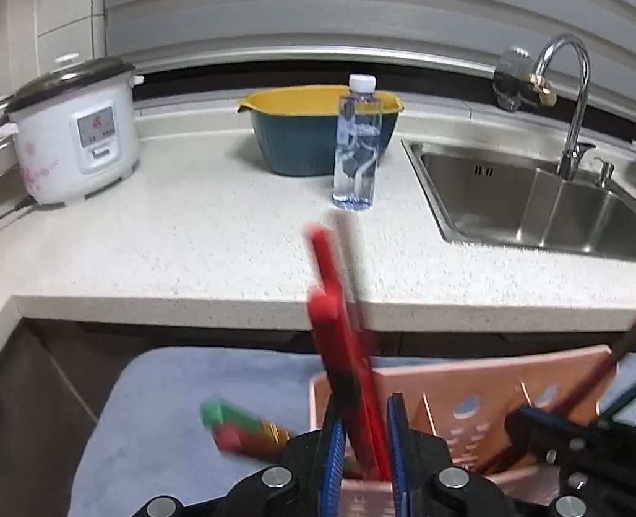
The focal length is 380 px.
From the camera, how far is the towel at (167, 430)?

About 30.1 centimeters.

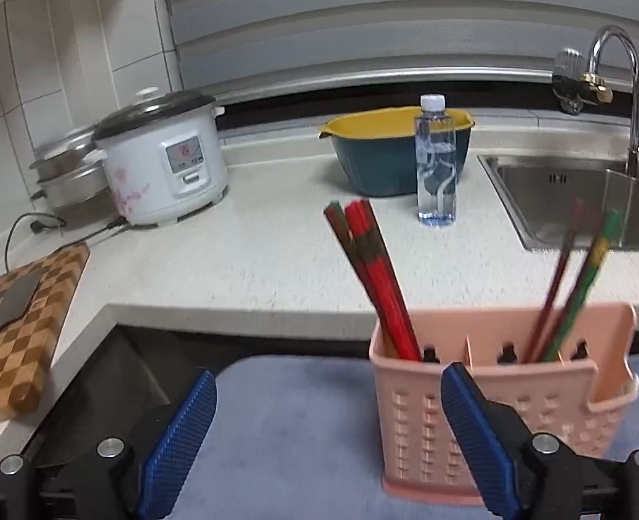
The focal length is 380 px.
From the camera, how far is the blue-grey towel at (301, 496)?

About 26.7 centimeters.

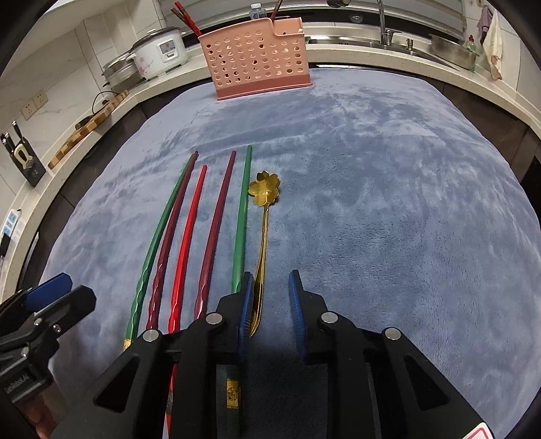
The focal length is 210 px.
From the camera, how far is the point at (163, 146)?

About 26.3 centimeters.

